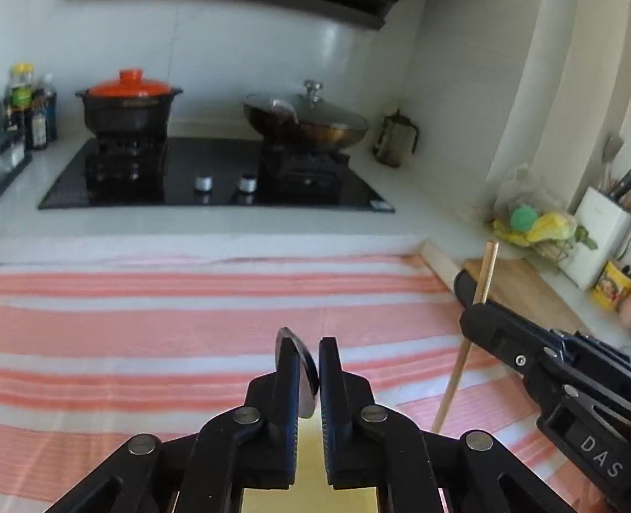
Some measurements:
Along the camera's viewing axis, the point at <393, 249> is 694 millimetres out.
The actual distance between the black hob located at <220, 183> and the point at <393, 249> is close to 385 millimetres.
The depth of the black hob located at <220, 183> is 679 millimetres.
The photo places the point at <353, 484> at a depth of 65 millimetres.
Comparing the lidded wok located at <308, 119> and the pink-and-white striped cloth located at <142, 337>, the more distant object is the lidded wok.
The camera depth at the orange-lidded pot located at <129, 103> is 551 millimetres.
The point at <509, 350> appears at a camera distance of 132 millimetres.
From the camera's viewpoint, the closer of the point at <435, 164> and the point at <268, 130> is the point at <268, 130>.
